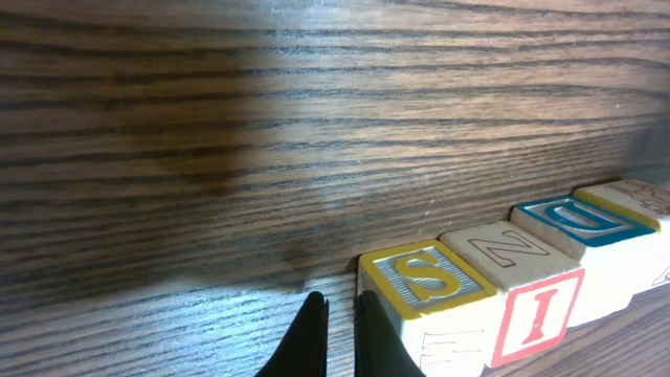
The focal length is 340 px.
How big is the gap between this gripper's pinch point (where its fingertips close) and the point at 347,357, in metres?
0.04

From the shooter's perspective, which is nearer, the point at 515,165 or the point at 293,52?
the point at 293,52

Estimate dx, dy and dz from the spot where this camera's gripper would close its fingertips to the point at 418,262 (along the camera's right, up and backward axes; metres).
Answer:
(0.025, 0.012, -0.005)

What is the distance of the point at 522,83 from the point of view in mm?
102

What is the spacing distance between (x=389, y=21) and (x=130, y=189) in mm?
72

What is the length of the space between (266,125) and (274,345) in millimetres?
70

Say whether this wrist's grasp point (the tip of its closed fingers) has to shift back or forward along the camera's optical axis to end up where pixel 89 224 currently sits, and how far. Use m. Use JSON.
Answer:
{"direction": "back", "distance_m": 0.020}

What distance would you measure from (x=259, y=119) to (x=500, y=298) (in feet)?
0.25

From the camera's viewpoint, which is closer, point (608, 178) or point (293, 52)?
point (293, 52)

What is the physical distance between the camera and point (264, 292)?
9.8 cm

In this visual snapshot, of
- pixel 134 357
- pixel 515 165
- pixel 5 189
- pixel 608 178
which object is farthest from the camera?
pixel 608 178

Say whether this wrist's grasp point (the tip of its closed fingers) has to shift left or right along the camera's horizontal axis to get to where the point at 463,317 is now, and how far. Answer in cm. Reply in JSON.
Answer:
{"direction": "right", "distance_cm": 3.3}

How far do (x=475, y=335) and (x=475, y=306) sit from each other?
0.034ft

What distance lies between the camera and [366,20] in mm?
79

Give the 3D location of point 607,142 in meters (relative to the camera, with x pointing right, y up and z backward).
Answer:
(0.101, 0.017, -0.126)

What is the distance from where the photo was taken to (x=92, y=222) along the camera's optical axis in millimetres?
76

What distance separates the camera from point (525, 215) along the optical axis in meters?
0.12

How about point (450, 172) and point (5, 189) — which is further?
point (450, 172)

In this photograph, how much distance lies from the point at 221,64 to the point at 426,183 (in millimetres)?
66

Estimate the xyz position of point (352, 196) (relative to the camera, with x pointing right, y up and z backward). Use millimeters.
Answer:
(4, -2, -96)

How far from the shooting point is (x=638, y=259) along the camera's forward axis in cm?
10.4

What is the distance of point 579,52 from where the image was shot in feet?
0.34

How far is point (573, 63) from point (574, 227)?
52mm

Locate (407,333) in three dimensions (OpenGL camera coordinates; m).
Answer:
(0.017, -0.035, -0.081)

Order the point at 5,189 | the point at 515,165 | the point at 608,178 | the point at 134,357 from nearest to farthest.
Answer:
the point at 5,189 < the point at 134,357 < the point at 515,165 < the point at 608,178

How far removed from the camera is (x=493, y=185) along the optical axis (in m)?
0.11

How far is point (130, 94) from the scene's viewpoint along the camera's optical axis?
6.9 centimetres
